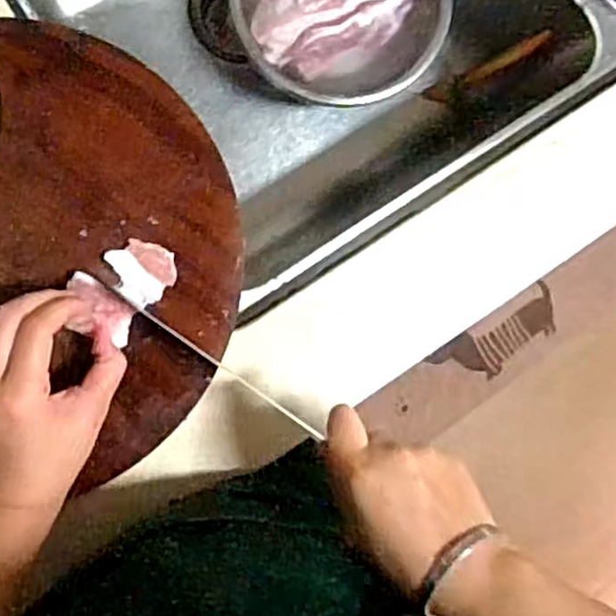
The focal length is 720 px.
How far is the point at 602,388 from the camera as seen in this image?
4.858 ft

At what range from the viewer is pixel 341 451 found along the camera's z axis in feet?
1.453

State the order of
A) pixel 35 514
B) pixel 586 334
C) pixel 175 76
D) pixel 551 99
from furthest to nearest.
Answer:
pixel 586 334, pixel 175 76, pixel 551 99, pixel 35 514

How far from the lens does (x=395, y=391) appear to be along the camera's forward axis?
137.9 centimetres

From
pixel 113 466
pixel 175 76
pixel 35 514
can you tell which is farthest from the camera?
pixel 175 76

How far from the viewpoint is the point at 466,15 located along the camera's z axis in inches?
27.38

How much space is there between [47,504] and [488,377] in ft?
3.647

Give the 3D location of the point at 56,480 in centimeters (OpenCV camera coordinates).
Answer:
(-15.0, 9.9, 42.5)

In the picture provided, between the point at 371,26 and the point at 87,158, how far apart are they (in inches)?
13.76

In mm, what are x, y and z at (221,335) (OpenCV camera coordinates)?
(-60, 17, 486)

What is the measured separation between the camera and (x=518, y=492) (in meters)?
1.533

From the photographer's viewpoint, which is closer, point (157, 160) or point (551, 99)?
point (157, 160)

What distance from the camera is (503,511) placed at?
155.4cm

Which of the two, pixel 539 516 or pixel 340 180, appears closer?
pixel 340 180

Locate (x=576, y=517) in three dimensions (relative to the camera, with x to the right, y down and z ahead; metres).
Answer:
(0.498, 0.384, 1.522)

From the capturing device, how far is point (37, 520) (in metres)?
0.426

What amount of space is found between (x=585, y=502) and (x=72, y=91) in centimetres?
136.0

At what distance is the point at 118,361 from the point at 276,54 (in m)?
0.362

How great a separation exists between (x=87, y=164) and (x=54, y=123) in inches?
1.38

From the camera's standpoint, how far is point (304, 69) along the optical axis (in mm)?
676

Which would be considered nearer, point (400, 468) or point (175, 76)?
point (400, 468)

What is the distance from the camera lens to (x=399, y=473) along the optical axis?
43.7 cm

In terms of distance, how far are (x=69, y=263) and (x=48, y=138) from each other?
85 mm
